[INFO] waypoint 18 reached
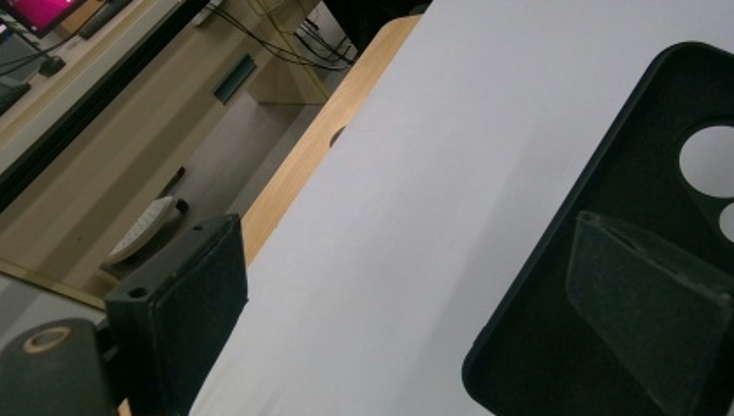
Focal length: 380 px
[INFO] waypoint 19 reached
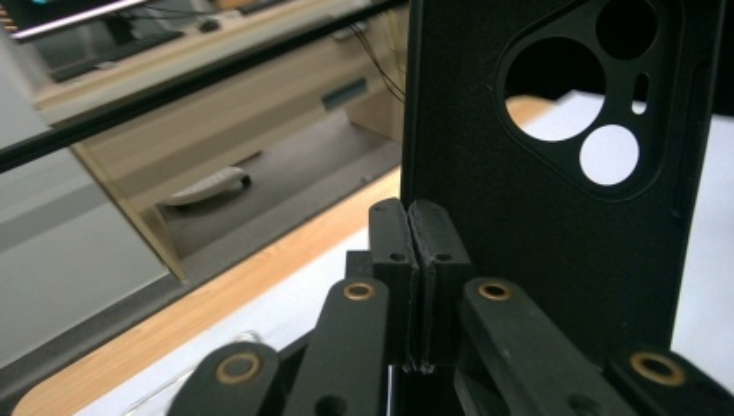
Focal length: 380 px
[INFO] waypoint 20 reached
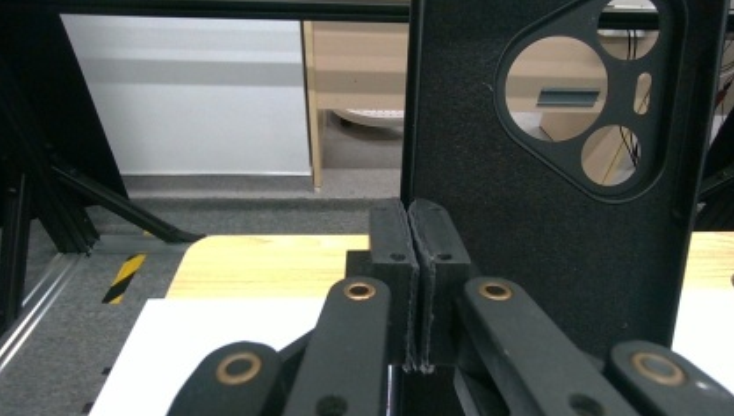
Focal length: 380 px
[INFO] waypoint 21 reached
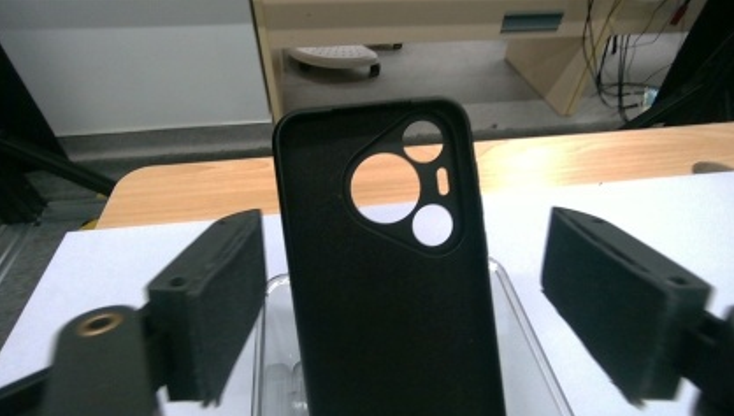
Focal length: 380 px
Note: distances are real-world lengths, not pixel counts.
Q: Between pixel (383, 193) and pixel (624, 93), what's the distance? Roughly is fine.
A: Pixel (383, 193) and pixel (624, 93) sit about 169 centimetres from each other.
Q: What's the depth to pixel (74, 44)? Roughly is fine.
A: Relative to the camera, pixel (74, 44) sits at a depth of 108 centimetres.
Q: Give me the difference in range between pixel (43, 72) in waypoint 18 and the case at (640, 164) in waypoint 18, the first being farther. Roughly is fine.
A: Subtracting the depth of the case at (640, 164) in waypoint 18 from that of pixel (43, 72) in waypoint 18 gives 96 centimetres.
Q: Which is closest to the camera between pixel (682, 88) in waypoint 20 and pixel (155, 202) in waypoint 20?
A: Looking at pixel (682, 88) in waypoint 20 and pixel (155, 202) in waypoint 20, what sits nearer the lens is pixel (682, 88) in waypoint 20.
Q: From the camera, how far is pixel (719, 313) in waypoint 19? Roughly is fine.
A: Pixel (719, 313) in waypoint 19 sits 28 centimetres from the camera.
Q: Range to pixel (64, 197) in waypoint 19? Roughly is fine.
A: The depth of pixel (64, 197) in waypoint 19 is 112 centimetres.
